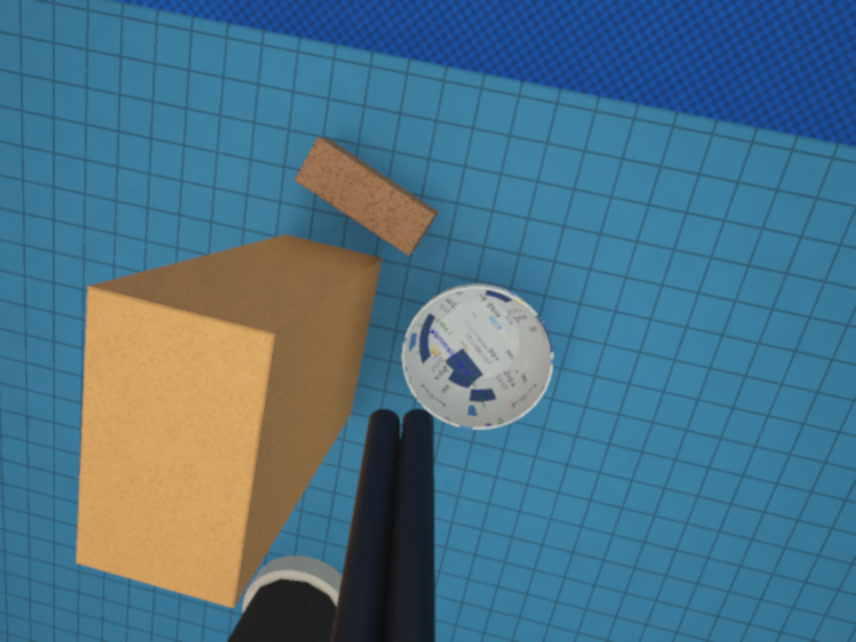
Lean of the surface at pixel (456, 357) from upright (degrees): 90
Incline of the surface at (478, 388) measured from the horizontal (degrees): 50
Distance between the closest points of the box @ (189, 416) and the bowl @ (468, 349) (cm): 3.1
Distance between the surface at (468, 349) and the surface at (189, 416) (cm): 20.2
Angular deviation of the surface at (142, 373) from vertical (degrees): 90
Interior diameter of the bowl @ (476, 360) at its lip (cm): 8.8
